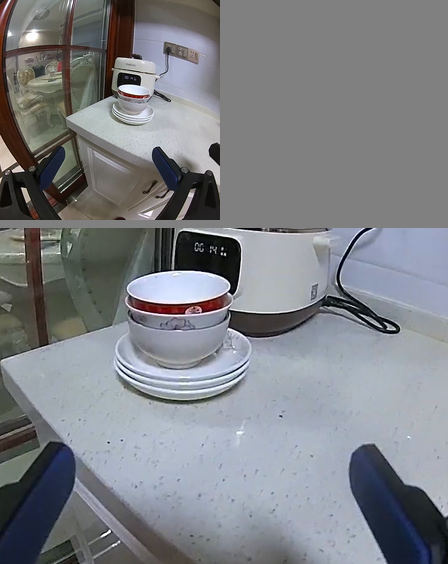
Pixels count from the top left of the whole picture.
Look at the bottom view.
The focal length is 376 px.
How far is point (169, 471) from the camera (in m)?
0.28
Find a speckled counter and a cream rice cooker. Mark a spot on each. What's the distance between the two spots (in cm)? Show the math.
Speckled counter: at (329, 427), depth ≈ 33.1 cm
Cream rice cooker: at (253, 250), depth ≈ 44.8 cm
Difference across the image ≈ 20.2 cm
Depth difference = 44.8 - 33.1 = 11.7 cm
Distance = √(difference across the image² + depth difference²) = √(20.2² + 11.7²) = 23.3 cm
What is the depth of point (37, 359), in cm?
41.9
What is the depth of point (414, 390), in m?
0.40
